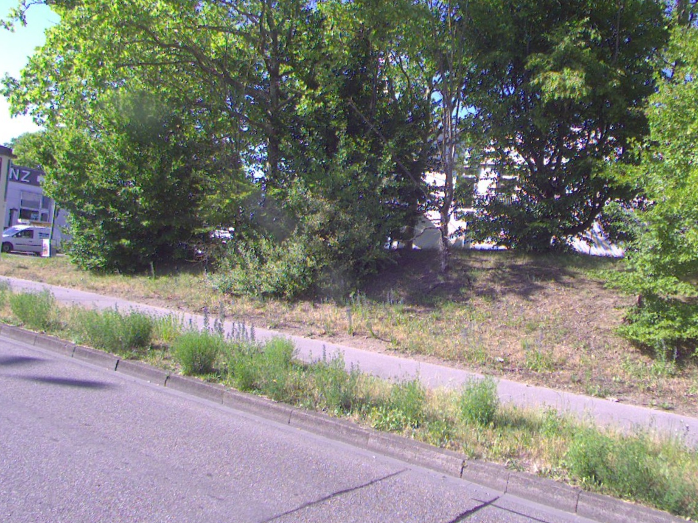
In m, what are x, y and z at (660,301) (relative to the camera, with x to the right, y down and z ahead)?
(5.39, 0.66, 9.94)

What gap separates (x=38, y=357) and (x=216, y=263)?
9.42m

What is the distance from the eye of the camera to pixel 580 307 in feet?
38.2

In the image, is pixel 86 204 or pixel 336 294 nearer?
pixel 336 294

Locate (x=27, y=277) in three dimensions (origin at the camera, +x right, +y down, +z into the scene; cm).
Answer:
(-923, 47, 1827)

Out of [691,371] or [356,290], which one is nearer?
[691,371]

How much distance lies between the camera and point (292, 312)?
13144 millimetres

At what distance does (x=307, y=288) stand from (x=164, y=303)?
3.49 metres

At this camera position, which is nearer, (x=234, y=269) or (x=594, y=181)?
(x=594, y=181)

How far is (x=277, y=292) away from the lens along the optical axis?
14101 mm

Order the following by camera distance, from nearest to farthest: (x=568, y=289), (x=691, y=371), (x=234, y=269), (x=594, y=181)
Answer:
(x=691, y=371) < (x=568, y=289) < (x=594, y=181) < (x=234, y=269)

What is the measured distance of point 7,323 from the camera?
33.3 ft

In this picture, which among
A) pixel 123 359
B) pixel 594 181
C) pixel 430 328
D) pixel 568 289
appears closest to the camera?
pixel 123 359

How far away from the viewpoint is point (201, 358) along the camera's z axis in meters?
7.57

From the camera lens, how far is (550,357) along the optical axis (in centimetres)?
959

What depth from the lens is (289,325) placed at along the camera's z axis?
12.4 m

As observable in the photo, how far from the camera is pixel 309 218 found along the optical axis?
47.1 ft

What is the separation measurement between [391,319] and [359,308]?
729 mm

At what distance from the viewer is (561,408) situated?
6471 mm

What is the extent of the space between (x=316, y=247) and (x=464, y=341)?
4785mm

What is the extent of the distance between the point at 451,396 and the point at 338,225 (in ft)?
26.7

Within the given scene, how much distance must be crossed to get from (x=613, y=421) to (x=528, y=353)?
3270 mm

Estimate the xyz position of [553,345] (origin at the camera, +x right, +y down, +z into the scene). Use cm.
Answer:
(366, 144, 1040)
